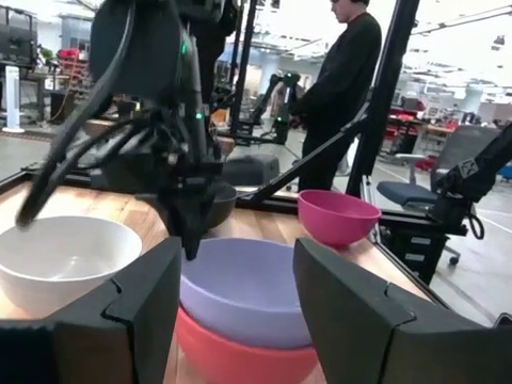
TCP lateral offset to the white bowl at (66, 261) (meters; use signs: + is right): -0.201
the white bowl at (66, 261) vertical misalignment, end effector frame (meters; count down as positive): 0.179
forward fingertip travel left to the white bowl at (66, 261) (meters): 0.294
